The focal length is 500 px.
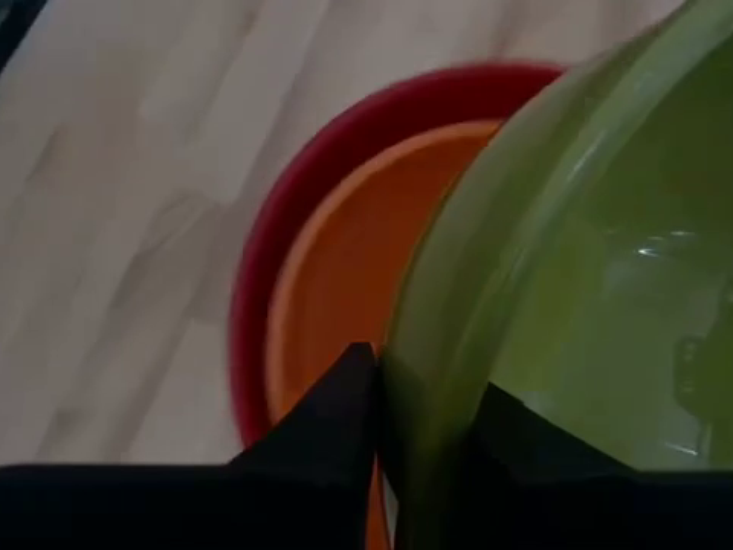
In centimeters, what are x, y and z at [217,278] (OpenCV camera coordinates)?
(-9.5, 0.3, 31.2)

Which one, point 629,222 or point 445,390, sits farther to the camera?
point 629,222

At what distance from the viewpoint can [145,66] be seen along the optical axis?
34.6 centimetres

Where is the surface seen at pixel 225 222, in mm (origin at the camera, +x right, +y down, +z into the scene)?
(-93, -35, 322)

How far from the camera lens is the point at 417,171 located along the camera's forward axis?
9.40 inches

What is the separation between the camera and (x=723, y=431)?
0.477 ft

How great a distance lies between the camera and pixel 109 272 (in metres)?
0.308

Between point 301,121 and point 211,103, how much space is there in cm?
6.5

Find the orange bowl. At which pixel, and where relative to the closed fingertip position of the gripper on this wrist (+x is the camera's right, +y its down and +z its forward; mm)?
(341, 275), offset (-17, -19, 123)

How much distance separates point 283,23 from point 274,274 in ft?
0.742

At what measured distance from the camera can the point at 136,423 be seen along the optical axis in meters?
0.286

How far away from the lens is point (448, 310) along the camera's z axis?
0.078 m

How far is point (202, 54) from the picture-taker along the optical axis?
35.2 centimetres

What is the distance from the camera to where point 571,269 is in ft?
0.437

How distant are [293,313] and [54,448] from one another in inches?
7.12

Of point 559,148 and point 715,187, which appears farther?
point 715,187

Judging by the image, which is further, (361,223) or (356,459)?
(361,223)

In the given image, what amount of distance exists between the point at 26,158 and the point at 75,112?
4.5 centimetres
